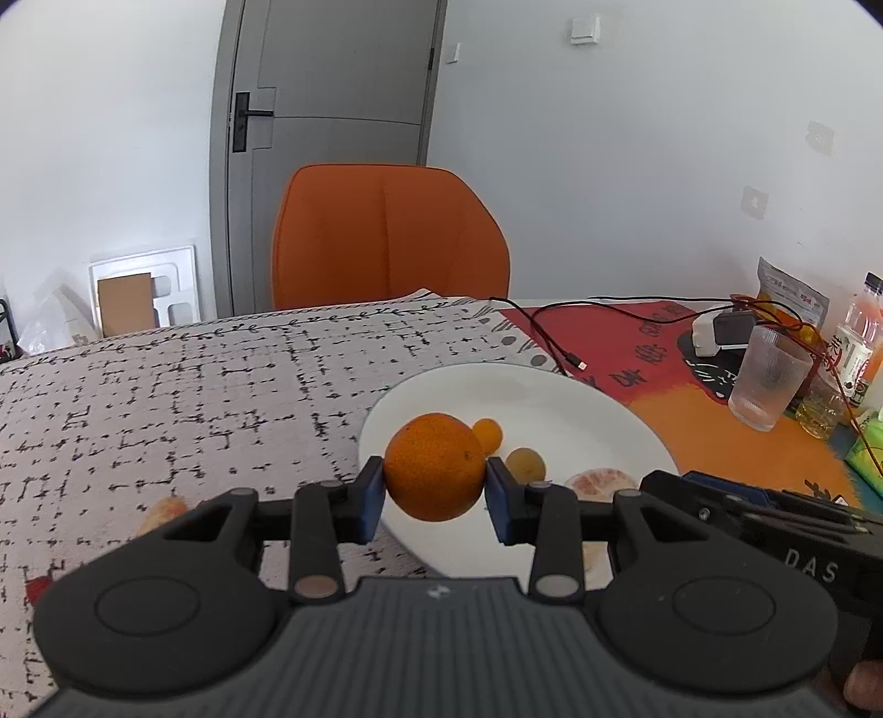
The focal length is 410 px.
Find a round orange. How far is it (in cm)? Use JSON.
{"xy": [434, 467], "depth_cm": 12.9}
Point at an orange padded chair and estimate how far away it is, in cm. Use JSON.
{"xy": [387, 238], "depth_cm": 74.7}
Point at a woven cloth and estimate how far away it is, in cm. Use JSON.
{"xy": [193, 387], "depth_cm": 30.2}
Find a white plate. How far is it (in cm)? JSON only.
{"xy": [580, 409], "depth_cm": 30.1}
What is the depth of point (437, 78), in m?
1.402
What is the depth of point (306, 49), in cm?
113.4
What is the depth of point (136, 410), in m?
0.263
